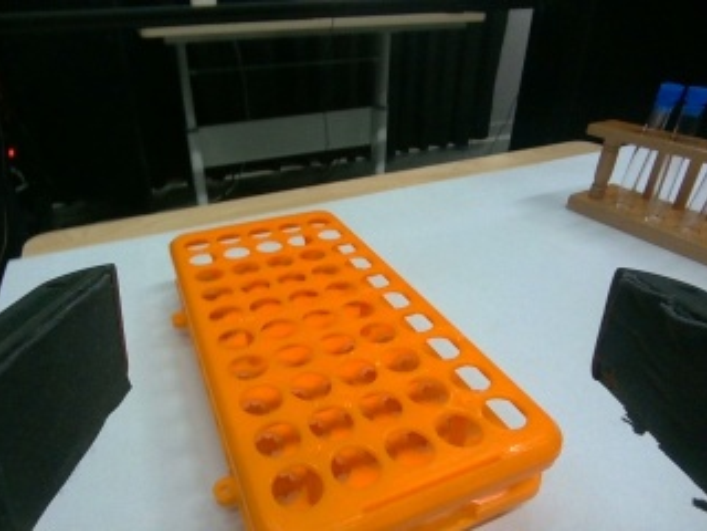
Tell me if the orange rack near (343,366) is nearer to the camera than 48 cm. yes
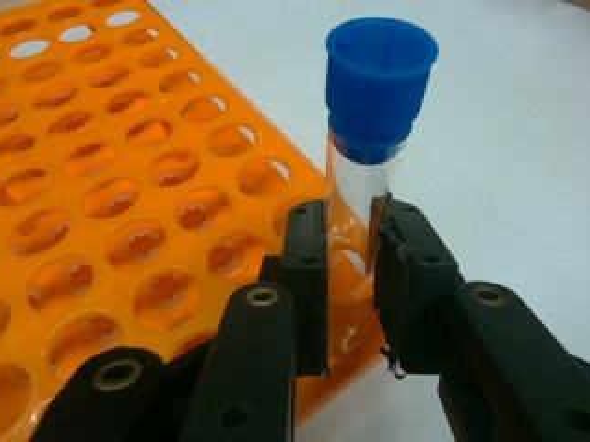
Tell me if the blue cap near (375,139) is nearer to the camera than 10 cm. yes
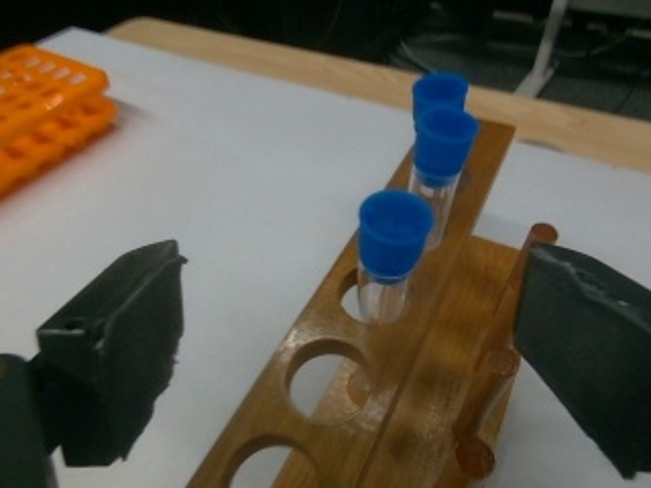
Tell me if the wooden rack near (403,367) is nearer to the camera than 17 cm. yes
